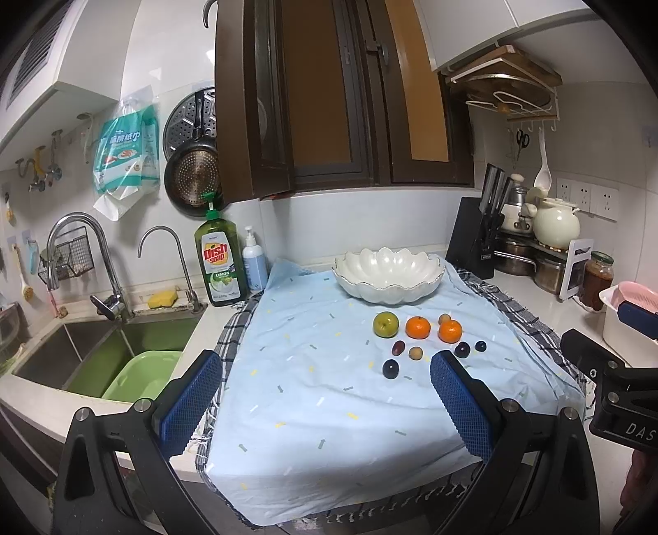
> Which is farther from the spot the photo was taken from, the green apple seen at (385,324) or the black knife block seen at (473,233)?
I think the black knife block.
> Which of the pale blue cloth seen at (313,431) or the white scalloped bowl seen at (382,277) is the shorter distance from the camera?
Pretty sure it's the pale blue cloth.
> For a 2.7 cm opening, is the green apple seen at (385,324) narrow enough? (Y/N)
N
